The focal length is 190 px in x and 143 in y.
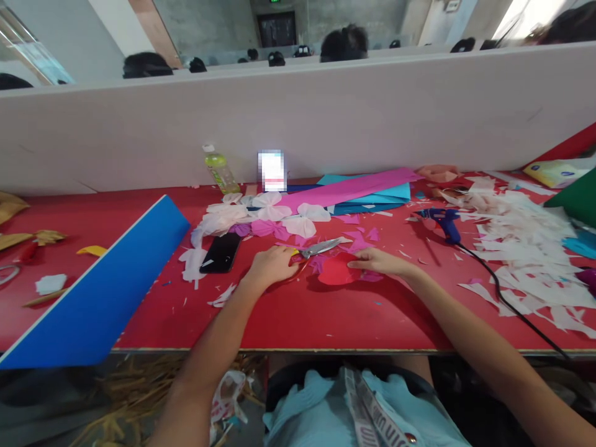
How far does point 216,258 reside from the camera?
0.473 meters

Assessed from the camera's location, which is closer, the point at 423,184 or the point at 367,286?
the point at 367,286

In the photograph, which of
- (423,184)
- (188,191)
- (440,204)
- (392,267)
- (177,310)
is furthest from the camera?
(188,191)

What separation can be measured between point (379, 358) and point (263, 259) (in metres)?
0.390

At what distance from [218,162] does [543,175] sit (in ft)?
3.376

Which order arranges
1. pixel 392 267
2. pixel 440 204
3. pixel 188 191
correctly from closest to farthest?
pixel 392 267
pixel 440 204
pixel 188 191

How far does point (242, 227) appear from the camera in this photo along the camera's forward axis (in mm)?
539

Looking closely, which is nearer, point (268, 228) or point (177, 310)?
point (177, 310)

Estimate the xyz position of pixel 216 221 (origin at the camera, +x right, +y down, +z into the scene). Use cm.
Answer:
(-21.5, -0.9, 51.2)

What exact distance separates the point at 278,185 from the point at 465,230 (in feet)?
1.808

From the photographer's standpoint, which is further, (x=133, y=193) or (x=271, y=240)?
(x=133, y=193)

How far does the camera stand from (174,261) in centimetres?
47.8

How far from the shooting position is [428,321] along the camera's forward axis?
0.330 meters

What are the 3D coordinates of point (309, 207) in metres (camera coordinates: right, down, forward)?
(0.034, -0.062, 0.574)

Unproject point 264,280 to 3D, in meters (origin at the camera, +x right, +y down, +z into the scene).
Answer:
(-0.060, 0.136, 0.345)

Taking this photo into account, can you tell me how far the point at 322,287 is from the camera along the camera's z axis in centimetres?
39.1

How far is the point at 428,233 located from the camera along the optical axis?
1.611 ft

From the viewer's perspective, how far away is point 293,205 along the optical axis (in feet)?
1.901

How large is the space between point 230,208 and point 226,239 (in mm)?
140

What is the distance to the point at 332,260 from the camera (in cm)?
38.1

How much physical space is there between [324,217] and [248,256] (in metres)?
0.247

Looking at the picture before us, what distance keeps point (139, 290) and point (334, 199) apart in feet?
1.825

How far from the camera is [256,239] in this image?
511 mm
